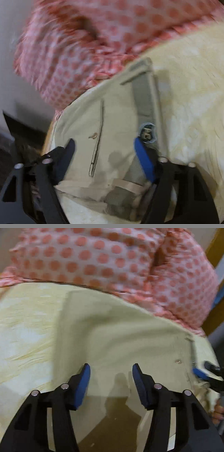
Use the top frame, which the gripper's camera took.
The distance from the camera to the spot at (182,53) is 12.8 centimetres.
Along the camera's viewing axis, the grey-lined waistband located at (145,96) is 12.0 centimetres out.
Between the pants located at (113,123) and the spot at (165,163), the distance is 9.7 centimetres.
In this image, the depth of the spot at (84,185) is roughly 14.3 centimetres.
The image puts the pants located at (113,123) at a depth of 15.3 centimetres.
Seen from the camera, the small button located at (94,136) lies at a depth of 17.5 centimetres.
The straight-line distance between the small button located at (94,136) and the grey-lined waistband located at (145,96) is 10.6 centimetres.
